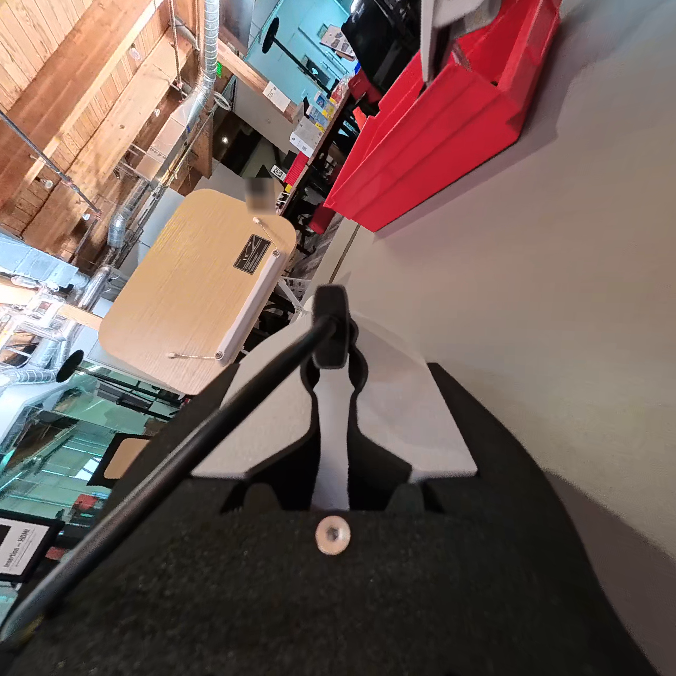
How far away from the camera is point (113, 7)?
3166 mm

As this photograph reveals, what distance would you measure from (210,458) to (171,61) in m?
6.68

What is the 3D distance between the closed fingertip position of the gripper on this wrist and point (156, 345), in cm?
43.7

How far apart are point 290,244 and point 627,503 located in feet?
1.61

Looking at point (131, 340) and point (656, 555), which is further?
point (131, 340)

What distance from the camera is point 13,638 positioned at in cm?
4.6

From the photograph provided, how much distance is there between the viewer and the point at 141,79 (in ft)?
14.07

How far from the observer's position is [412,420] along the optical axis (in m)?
0.07

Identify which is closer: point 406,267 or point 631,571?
point 631,571

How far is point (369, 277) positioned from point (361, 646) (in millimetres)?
431

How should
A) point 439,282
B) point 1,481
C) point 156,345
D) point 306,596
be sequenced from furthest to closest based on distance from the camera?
point 1,481 → point 156,345 → point 439,282 → point 306,596

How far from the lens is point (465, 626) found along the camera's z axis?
40mm

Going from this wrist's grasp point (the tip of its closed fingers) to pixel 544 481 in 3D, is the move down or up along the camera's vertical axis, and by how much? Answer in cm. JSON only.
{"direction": "down", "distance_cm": 4.1}

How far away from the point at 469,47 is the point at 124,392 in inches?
82.16

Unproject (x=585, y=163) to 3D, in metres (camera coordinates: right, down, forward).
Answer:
(0.180, -0.127, 0.206)

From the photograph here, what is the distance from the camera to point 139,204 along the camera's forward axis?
4.99 metres

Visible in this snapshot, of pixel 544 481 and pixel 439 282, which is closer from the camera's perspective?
pixel 544 481

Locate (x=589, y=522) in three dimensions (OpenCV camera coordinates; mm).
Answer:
(106, 78, 120)

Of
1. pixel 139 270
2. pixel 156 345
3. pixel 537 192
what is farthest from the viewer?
pixel 139 270

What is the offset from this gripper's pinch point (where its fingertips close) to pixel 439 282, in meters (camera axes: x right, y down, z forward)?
(0.104, -0.046, 0.143)

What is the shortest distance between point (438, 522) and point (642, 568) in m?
0.12

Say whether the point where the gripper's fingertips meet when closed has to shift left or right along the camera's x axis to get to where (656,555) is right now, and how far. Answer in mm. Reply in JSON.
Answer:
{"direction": "right", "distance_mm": 116}

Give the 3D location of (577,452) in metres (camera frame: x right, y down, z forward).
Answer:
(0.113, 0.054, 0.134)

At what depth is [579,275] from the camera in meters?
0.17

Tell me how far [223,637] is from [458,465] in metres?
0.05

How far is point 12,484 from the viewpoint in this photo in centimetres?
492.6

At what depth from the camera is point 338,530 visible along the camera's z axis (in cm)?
5.1
